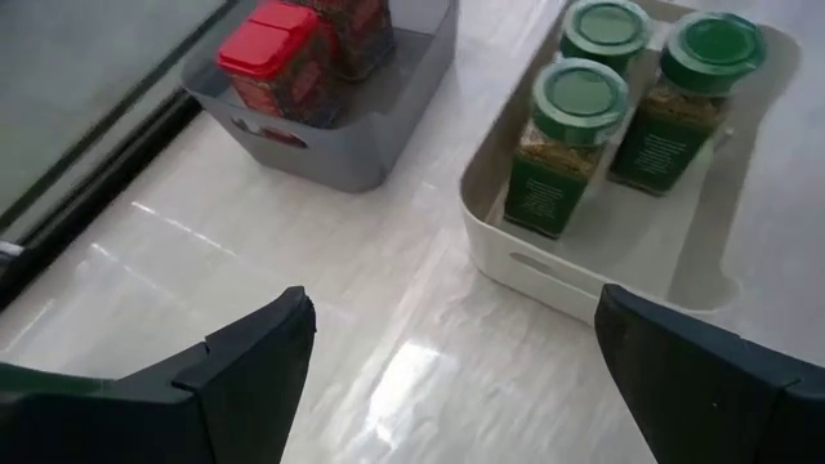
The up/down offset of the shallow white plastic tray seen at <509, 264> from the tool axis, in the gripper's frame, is 3.8 cm down.
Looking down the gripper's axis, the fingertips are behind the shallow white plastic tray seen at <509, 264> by 11.5 cm.
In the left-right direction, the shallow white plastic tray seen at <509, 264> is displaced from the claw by 4.1 cm right.
